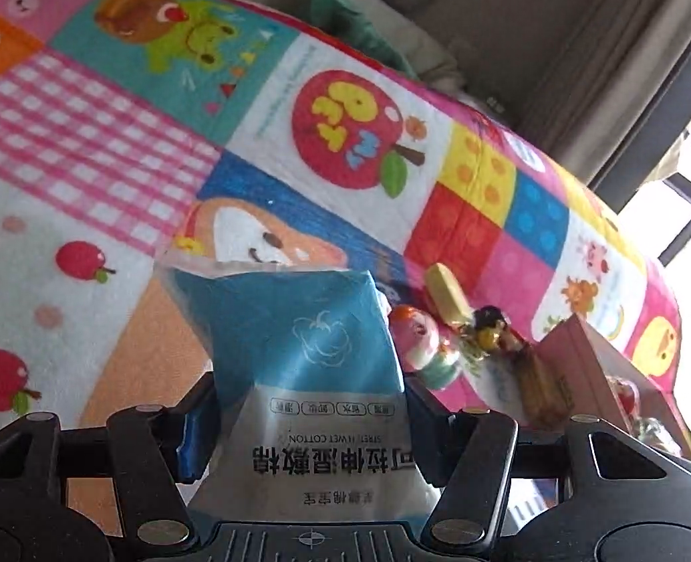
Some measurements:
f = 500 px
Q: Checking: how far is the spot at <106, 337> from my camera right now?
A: Around 0.206m.
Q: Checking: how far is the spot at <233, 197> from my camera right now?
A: Around 0.371m.
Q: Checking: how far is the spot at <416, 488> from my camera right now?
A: Around 0.114m.
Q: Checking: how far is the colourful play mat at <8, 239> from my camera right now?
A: Around 0.207m.
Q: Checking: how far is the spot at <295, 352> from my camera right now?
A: Around 0.120m.
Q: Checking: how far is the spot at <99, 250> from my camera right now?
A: Around 0.243m.
